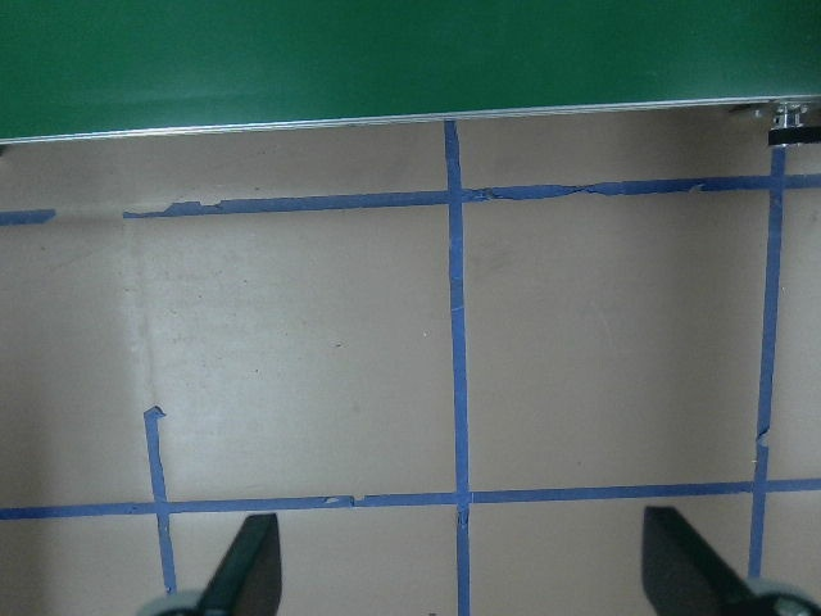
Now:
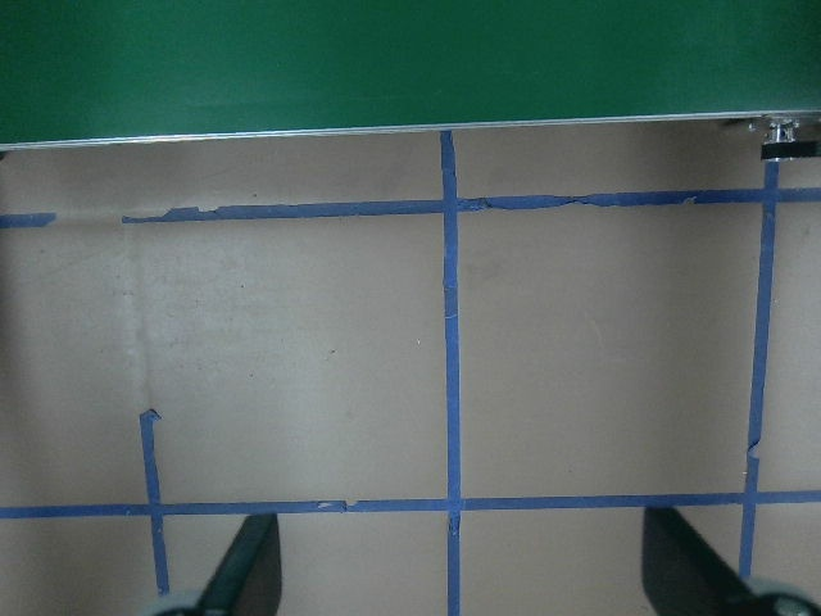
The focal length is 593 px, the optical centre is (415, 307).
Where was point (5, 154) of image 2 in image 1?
[5, 149]
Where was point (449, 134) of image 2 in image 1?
[453, 123]
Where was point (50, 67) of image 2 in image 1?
[48, 60]
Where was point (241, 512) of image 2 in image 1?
[248, 510]
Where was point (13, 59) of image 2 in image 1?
[10, 53]
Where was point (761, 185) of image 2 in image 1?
[768, 172]
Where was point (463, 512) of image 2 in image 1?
[472, 505]
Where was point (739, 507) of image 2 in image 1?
[749, 496]
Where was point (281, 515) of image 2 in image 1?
[287, 512]
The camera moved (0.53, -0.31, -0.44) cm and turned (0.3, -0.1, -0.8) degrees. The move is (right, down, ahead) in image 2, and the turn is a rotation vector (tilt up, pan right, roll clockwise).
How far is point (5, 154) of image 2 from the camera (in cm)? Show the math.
Match in image 1: (5, 149)
Lens distortion: small
Without the rotation = (5, 149) rotated by (-0.3, 0.1, 0.8) degrees = (9, 147)
Disparity in y = 147 − 154 = -7 px, too small to triangulate
Estimated depth ≈ 44.7 cm
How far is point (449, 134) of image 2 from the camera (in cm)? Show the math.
Match in image 1: (453, 123)
Lens distortion: small
Without the rotation = (453, 123) rotated by (-0.3, 0.1, 0.8) degrees = (457, 127)
Disparity in x = 457 − 449 = 8 px, too small to triangulate
Estimated depth ≈ 44.2 cm
